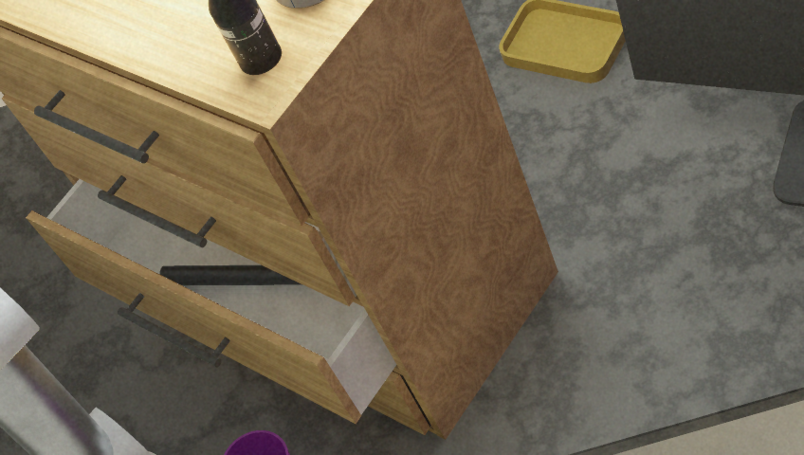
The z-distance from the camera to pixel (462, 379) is 6ft.
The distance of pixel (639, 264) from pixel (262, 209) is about 2ft.
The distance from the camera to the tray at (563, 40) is 7ft.
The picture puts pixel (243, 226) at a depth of 5ft.
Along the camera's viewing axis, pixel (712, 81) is 6ft out.
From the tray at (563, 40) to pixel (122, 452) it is 3ft.
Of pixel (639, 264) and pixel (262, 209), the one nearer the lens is pixel (262, 209).
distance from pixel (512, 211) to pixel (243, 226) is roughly 1ft
